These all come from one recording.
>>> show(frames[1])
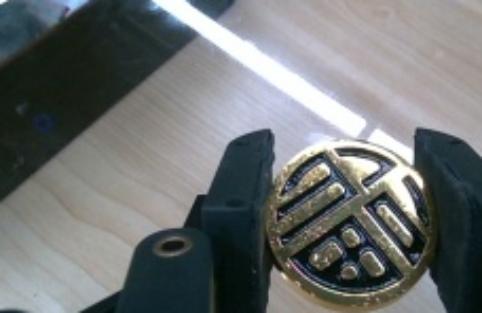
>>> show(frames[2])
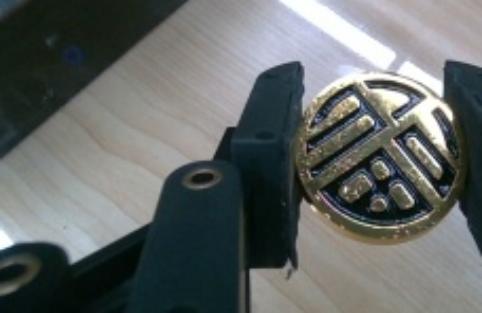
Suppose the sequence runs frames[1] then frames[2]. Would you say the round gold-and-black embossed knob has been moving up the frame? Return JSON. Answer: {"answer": "yes"}
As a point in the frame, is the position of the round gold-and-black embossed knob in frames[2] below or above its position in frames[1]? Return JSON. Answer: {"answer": "above"}
